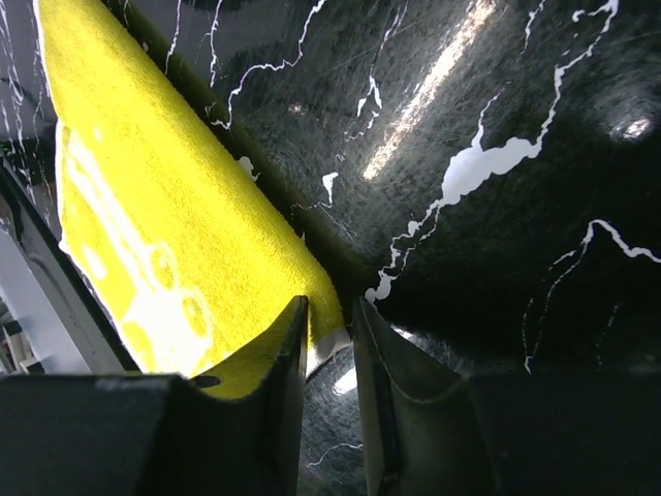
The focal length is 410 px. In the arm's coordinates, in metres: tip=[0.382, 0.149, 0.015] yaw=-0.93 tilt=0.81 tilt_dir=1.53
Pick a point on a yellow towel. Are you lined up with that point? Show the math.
Yellow towel: pixel (155, 227)
Spot straight below the gripper: (332, 303)
Offset right in the picture: about -0.130 m
Offset up in the picture: about 0.001 m
Picture right, in the arm's axes = (cos(yaw), sin(yaw)) = (cos(-0.93), sin(-0.93)) = (0.598, -0.802)
Picture up, in the arm's axes = (-sin(yaw), cos(yaw)) = (0.802, 0.598)
Move = offset right * picture right + offset up * picture up = -0.130 * (0.598, -0.802) + 0.001 * (0.802, 0.598) = (-0.077, 0.105) m
New position = tip + move = (0.382, 0.149) + (-0.077, 0.105) = (0.305, 0.254) m
Distance to move = sqrt((-0.077)^2 + 0.105^2) = 0.130 m
Lined up (within 0.02 m)? 0.130 >= 0.02, so no
